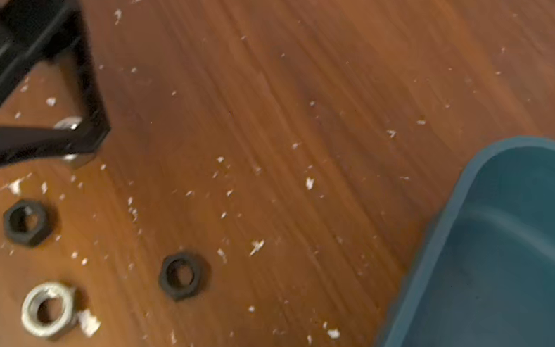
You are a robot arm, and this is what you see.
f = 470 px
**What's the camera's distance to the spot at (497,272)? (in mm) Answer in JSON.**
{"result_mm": 297}

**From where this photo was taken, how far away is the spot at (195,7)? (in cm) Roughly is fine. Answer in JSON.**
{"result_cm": 35}

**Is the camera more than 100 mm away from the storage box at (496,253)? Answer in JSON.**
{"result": true}

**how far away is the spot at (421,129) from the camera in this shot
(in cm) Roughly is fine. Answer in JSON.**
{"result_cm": 34}

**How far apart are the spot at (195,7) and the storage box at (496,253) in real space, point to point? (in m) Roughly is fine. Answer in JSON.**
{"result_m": 0.25}

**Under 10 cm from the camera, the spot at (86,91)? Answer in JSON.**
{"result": false}

